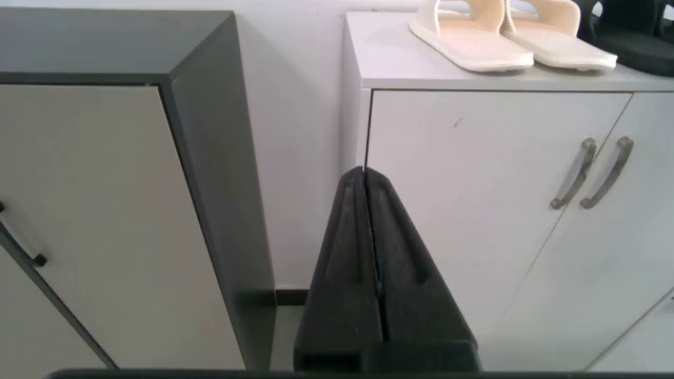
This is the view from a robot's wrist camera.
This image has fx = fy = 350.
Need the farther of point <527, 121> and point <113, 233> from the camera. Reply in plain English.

The farther one is point <113, 233>.

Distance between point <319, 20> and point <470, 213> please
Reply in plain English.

It comes to 27.7 cm.

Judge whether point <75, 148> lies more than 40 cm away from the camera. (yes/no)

no

